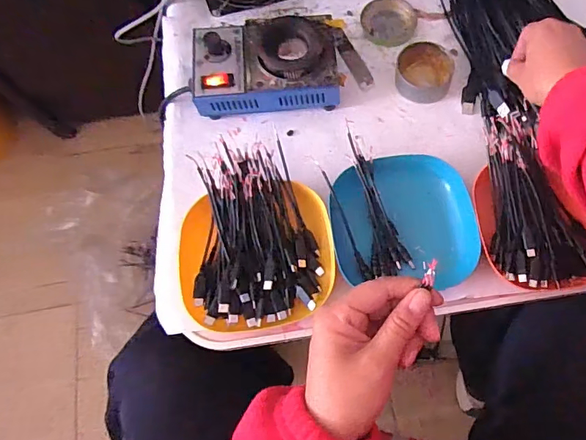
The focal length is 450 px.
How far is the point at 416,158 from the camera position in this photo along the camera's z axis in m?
0.439

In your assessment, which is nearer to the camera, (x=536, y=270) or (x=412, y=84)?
(x=536, y=270)

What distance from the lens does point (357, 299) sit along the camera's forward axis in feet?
0.985

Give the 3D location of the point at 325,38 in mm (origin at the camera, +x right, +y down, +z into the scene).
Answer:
(37, -188, 473)

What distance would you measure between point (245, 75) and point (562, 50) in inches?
12.12

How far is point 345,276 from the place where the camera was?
16.55 inches

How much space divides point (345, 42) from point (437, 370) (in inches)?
24.99

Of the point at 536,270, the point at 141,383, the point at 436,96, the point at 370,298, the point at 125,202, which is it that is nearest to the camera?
the point at 370,298

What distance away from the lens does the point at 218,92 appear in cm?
48.5

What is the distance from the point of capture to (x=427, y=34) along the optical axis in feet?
1.714

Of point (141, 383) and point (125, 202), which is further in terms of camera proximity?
point (125, 202)

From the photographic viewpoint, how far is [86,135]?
1137 mm

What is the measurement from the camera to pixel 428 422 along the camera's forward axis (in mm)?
837

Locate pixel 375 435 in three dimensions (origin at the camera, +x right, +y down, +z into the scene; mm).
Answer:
(58, 149, 307)

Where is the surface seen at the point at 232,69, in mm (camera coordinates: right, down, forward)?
(-58, -157, 491)

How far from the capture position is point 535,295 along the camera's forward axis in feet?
1.274

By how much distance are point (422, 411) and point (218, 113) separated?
673 millimetres

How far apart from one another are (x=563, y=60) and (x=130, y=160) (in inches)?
36.33

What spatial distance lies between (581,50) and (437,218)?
0.198 metres

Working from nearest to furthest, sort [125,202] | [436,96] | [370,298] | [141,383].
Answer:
[370,298] < [141,383] < [436,96] < [125,202]

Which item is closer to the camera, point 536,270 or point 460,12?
point 536,270

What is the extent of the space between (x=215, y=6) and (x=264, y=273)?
0.330 meters

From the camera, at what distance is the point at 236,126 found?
0.511 metres
